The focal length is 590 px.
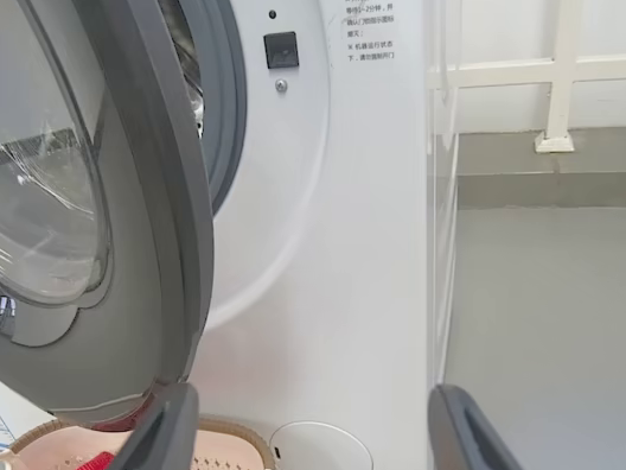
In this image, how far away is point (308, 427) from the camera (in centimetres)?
52.6

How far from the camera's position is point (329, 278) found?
0.44m

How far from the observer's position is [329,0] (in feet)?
1.14

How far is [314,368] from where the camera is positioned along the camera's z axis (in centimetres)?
48.7

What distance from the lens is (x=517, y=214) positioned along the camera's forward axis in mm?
1122

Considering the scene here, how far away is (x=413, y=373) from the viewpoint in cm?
46.4

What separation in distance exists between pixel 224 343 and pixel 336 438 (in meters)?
0.14

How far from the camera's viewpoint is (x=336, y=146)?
1.271ft

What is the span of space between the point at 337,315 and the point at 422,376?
0.285ft

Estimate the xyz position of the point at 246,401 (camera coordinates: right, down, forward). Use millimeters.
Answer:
(-63, 155, 529)

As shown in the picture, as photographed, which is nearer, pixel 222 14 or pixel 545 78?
pixel 222 14

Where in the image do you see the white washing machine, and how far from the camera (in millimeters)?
(340, 235), 418 millimeters

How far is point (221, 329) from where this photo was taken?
489 mm

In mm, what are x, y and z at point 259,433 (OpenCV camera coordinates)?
(-53, 193, 546)

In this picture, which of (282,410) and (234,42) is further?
(282,410)

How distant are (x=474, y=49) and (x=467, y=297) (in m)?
0.48

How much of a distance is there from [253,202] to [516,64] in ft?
2.62
